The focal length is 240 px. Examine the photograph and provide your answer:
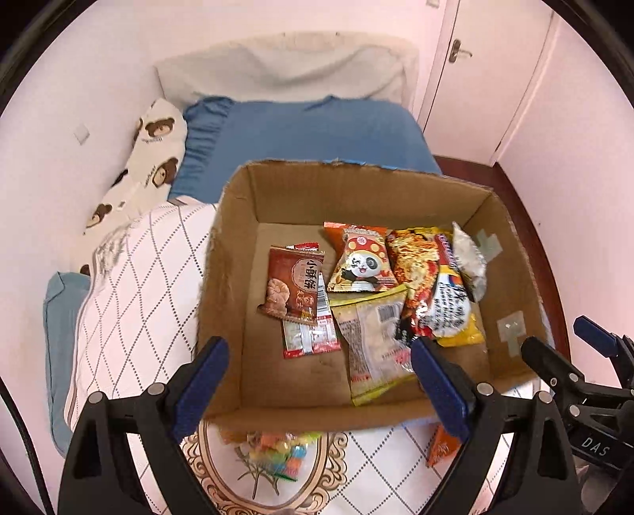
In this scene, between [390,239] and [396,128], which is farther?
[396,128]

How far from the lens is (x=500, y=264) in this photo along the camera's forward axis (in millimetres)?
256

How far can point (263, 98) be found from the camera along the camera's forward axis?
3.751ft

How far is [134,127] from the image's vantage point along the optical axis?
2.780 ft

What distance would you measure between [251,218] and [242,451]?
0.287 metres

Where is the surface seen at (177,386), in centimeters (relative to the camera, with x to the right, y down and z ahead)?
(-4.9, 4.2, 6.7)

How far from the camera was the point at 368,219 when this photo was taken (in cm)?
31.8

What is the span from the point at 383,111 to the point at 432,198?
1.122 metres

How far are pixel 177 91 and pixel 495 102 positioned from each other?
2.116 meters

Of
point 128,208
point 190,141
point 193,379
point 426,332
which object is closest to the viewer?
point 193,379

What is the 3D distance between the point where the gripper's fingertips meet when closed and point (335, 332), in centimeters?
14.0

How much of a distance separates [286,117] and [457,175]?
129.4cm

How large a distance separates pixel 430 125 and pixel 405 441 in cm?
182.4

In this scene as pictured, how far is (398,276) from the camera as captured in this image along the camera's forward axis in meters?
0.282

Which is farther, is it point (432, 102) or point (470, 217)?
point (432, 102)

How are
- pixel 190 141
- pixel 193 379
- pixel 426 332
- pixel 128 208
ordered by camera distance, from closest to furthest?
pixel 193 379 → pixel 426 332 → pixel 128 208 → pixel 190 141

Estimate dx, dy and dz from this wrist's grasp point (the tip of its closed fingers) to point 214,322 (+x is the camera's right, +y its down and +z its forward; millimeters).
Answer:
(-85, 11, 54)

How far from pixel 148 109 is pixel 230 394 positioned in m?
1.401

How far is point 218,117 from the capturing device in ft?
3.466

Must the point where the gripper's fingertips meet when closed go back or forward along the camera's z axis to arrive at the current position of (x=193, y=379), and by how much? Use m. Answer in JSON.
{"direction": "back", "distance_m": 0.057}

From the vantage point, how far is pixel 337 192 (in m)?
0.277

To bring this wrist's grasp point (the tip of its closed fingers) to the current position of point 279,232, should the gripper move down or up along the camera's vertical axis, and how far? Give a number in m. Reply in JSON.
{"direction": "up", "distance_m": 0.080}

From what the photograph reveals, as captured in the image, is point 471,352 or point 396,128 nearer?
point 471,352

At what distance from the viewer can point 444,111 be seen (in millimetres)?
1266

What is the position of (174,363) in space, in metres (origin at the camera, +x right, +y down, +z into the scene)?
(-0.183, 0.122, 0.253)

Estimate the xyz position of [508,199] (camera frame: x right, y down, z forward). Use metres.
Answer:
(1.534, -0.539, 1.468)

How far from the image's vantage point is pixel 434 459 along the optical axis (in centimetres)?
19.6
